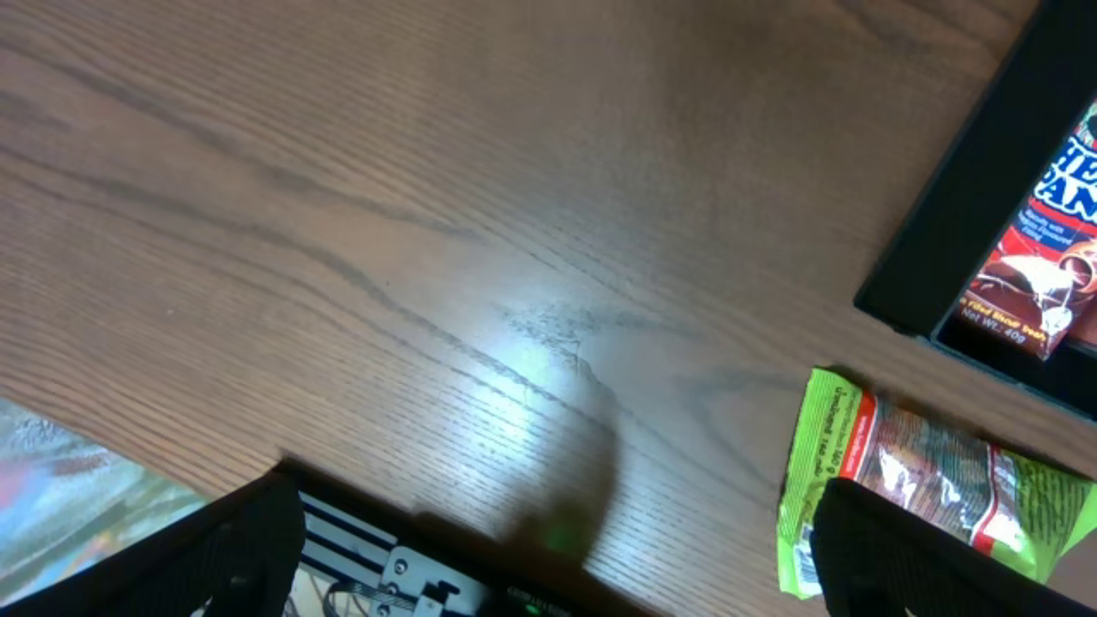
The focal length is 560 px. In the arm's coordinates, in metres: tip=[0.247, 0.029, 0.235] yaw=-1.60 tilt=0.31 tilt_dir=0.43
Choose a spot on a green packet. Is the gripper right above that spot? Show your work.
Green packet: pixel (1012, 504)
Going straight down, the gripper lands at: (607, 292)
Gap right in the image ≈ 0.217 m
Gap up in the image ≈ -0.101 m
Image right, in the arm's axes = (cos(yaw), sin(yaw)) = (cos(-1.60), sin(-1.60)) = (-0.029, -1.000)
Image up, in the arm's axes = (-sin(yaw), cos(yaw)) = (1.000, -0.029)
Move = gap right × image right + gap up × image up = 0.217 × (-0.029, -1.000) + (-0.101) × (1.000, -0.029) = (-0.107, -0.214) m
Target = tip + move = (0.247, 0.029) + (-0.107, -0.214) = (0.140, -0.185) m
Length of the move = √((-0.107)² + (-0.214)²) = 0.239 m
Lined up (within 0.02 m)? 0.239 ≥ 0.02, so no
